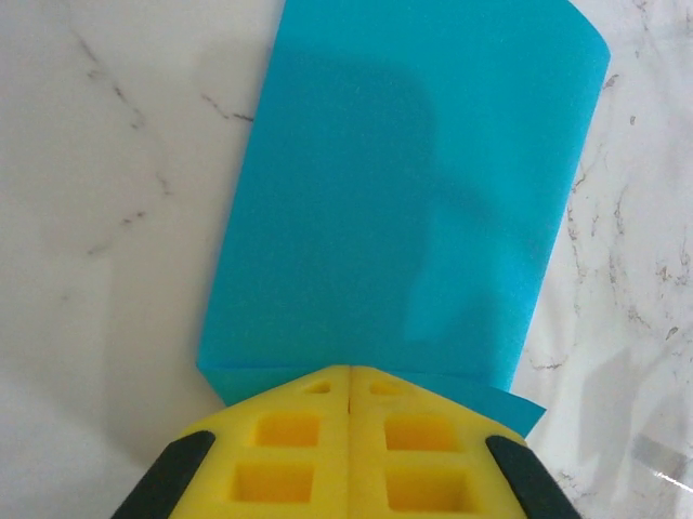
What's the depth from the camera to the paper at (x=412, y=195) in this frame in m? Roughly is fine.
0.10 m.
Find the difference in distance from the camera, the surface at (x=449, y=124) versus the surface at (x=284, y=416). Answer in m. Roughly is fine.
0.03 m.
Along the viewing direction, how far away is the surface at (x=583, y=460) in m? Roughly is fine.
0.18 m.
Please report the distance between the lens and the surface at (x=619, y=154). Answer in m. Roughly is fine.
0.15 m.
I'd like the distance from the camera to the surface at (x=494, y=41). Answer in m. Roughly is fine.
0.10 m.
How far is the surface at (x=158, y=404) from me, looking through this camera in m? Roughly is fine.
0.07 m.
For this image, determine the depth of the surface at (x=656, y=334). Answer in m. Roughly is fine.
0.21 m.
